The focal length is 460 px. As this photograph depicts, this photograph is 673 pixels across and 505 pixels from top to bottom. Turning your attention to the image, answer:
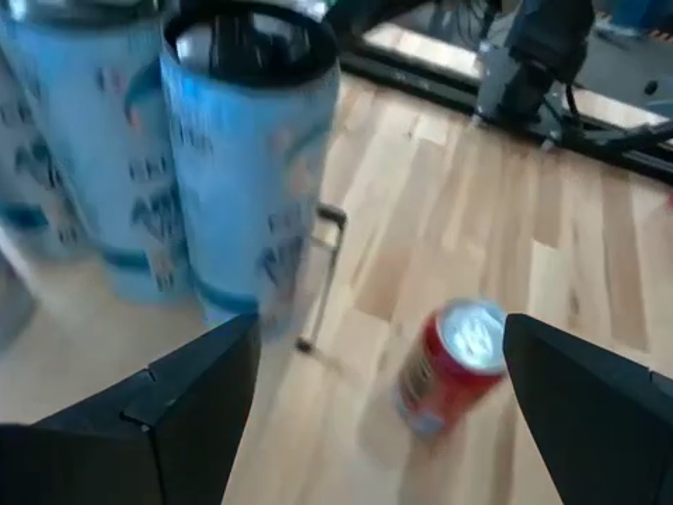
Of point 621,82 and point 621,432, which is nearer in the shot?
point 621,432

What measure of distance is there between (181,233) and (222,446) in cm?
14.9

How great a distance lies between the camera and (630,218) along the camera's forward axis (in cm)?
58.1

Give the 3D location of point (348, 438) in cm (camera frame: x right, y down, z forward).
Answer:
(1.0, 15.1, 36.7)

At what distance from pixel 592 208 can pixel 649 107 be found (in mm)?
2367

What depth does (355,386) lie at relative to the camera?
0.39 meters

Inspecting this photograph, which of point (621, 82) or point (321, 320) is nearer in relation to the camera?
point (321, 320)

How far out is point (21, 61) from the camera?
137 millimetres

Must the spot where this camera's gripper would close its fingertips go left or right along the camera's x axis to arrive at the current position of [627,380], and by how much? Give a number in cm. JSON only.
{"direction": "right", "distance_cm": 3.3}

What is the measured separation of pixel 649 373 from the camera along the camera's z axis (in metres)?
0.07

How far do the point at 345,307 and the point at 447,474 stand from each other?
0.17m

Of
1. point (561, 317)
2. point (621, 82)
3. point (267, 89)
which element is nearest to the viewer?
point (267, 89)

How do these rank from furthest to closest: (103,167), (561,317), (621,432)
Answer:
(561,317)
(103,167)
(621,432)

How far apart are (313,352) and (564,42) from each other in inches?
18.40

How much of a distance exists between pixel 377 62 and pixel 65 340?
59.8 centimetres

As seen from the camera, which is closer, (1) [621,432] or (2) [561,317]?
(1) [621,432]

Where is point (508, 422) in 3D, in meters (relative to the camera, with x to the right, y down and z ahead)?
(0.151, 0.150, 0.393)

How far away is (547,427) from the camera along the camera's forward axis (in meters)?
0.09

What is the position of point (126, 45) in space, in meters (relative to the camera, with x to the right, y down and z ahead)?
(-0.064, -0.063, 0.139)

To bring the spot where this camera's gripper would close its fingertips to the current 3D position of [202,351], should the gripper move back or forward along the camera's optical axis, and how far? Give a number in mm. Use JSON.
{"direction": "back", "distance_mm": 27}

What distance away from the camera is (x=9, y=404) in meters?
0.21

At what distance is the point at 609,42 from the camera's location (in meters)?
2.79

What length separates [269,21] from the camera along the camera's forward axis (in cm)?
15.1

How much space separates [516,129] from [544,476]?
460 mm

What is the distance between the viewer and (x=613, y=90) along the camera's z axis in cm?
244.1

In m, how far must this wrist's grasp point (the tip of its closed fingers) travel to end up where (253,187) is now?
0.07

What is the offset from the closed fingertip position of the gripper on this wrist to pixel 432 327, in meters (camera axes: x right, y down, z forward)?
(0.052, 0.030, 0.194)
